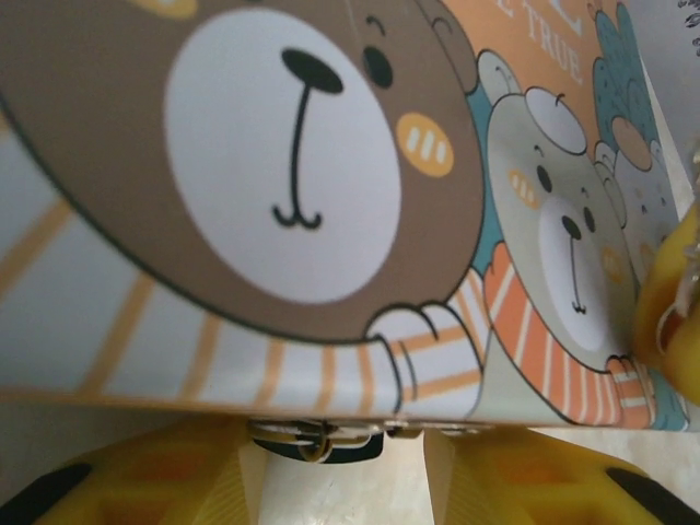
The depth of point (153,419) is 8.8 centimetres.
The image puts point (102,474) at a depth of 6.2 centimetres.
The z-distance from the camera to point (446,213) is 5.2 centimetres.
